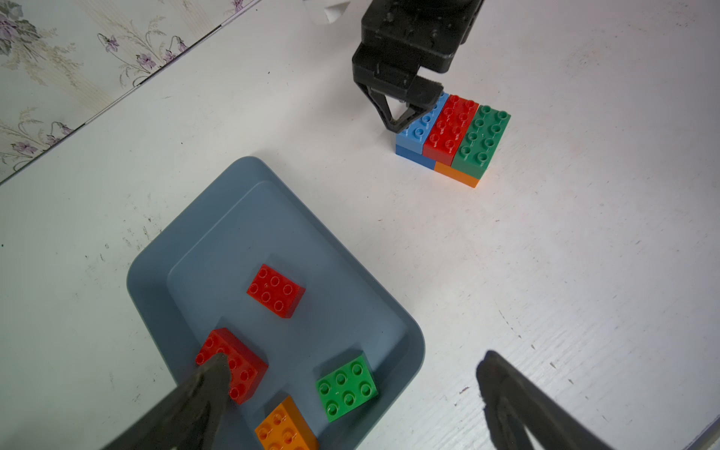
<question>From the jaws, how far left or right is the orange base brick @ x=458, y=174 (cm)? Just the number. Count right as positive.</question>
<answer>+10.8</answer>
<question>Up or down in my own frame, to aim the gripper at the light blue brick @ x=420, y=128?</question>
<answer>up</answer>
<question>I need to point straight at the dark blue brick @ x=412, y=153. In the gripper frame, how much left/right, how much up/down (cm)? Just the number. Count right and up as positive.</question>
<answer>[+6.3, +2.4]</answer>
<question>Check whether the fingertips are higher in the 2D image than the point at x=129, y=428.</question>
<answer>yes</answer>
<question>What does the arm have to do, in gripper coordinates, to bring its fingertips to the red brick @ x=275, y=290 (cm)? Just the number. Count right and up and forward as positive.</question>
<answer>[-8.0, -8.4, +13.4]</answer>
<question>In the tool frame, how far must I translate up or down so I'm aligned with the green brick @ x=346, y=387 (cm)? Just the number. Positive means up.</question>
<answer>-13.1</answer>
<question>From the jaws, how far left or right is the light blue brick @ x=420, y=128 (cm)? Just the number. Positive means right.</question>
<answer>+6.5</answer>
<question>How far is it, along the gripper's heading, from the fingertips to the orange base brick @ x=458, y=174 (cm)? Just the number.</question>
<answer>19.6</answer>
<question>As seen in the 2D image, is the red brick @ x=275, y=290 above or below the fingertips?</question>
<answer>above</answer>
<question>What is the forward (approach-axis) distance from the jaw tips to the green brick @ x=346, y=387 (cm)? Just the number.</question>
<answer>7.2</answer>
